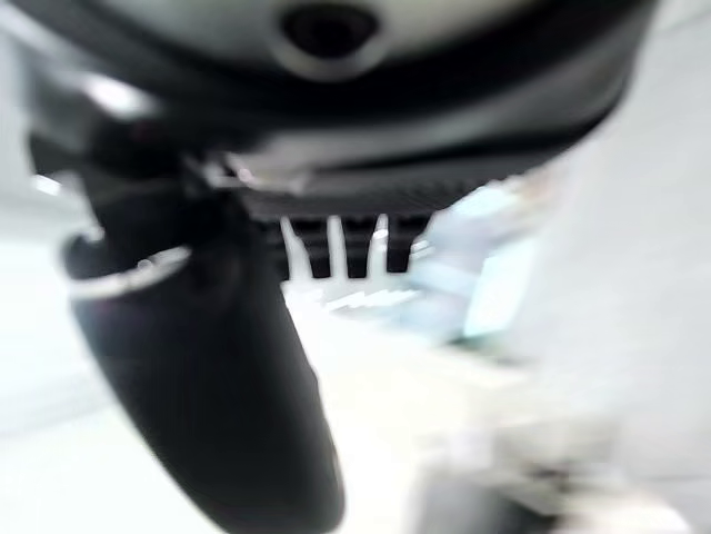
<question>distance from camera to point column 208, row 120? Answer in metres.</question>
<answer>About 0.046 m.</answer>
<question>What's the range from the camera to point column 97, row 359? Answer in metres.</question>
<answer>About 0.054 m.</answer>
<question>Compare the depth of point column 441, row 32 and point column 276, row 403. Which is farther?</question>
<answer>Point column 276, row 403.</answer>
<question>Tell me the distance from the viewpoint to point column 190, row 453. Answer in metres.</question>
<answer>About 0.060 m.</answer>
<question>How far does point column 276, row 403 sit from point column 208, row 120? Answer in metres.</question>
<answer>About 0.050 m.</answer>
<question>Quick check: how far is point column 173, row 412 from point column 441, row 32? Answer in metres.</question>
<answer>About 0.069 m.</answer>
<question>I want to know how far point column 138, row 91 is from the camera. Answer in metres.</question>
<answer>About 0.043 m.</answer>
